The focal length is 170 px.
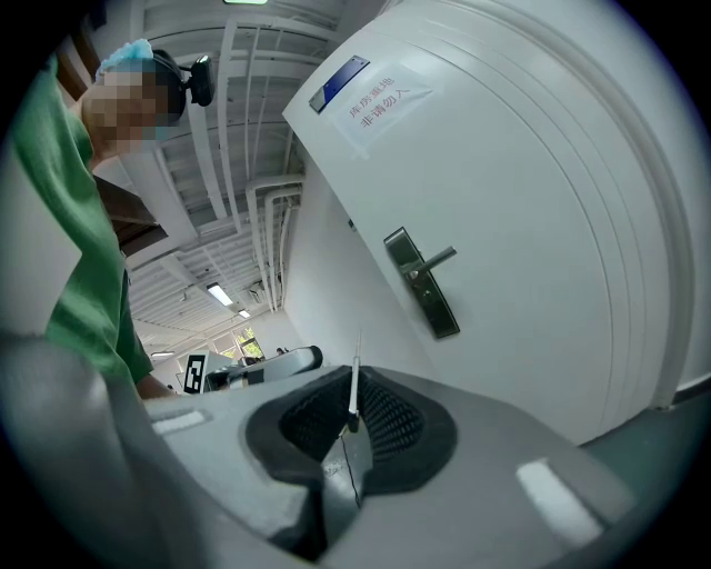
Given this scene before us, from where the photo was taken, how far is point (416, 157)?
0.37 m

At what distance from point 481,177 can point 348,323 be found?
1706 millimetres

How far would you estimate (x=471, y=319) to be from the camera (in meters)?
0.40

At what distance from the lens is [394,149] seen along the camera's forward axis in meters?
0.40

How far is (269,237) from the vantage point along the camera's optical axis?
1.85m

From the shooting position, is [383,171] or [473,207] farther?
[383,171]

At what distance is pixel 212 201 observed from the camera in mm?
1054

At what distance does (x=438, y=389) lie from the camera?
0.233 ft

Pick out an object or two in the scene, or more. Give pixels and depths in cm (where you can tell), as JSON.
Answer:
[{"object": "distance", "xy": [421, 281], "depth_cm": 44.2}, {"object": "printed paper notice", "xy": [383, 101]}]

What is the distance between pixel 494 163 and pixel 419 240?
0.908 ft

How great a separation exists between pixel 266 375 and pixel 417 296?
41.3 cm

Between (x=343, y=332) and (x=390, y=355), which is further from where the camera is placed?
(x=343, y=332)

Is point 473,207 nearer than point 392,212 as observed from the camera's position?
Yes

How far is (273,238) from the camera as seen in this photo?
209.7 centimetres

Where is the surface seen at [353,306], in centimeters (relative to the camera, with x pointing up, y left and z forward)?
(-20.9, 3.0, 156.1)

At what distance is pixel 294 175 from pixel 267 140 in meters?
0.40

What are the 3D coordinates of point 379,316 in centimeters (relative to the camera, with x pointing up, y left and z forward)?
(-25.3, -17.5, 129.7)

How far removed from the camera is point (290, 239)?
230.1 centimetres
